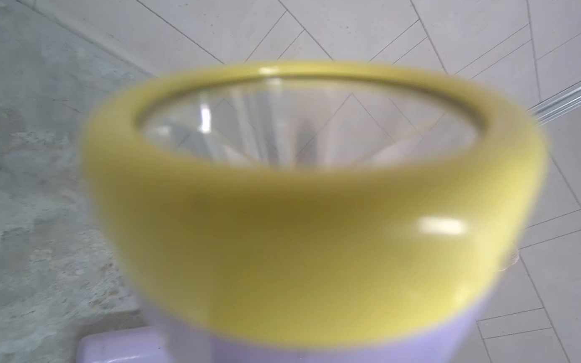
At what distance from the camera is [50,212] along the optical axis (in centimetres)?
27.5

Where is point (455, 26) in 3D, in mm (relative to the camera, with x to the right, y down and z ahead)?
(266, -229, 472)

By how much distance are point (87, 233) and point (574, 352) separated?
32.72 inches

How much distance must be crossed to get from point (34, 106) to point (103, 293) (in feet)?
0.638

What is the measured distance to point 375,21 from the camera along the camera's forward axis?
0.453 metres

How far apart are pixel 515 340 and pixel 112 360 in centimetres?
74.6

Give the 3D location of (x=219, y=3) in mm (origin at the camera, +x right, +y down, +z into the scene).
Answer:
(-95, -223, 424)

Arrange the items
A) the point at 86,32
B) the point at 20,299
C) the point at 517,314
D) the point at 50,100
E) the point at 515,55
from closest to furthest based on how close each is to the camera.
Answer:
1. the point at 20,299
2. the point at 50,100
3. the point at 86,32
4. the point at 515,55
5. the point at 517,314

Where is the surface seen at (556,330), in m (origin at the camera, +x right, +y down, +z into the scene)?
(0.548, 0.287, 0.514)

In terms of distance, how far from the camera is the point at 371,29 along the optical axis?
1.519 feet

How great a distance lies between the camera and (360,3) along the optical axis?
1.419ft

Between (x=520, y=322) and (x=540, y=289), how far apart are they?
79 mm

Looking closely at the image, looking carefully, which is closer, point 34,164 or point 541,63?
point 34,164

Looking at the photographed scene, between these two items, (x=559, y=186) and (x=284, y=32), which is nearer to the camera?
(x=284, y=32)

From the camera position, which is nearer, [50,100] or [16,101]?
[16,101]

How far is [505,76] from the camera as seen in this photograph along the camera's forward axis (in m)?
0.566

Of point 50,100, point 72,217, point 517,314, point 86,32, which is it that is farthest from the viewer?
point 517,314

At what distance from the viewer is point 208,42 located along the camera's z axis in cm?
46.1

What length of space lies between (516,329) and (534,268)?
133 mm

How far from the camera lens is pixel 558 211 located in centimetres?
58.1

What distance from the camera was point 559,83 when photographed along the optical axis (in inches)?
23.44

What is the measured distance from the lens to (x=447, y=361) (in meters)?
0.623

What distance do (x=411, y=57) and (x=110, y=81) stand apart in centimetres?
46.3
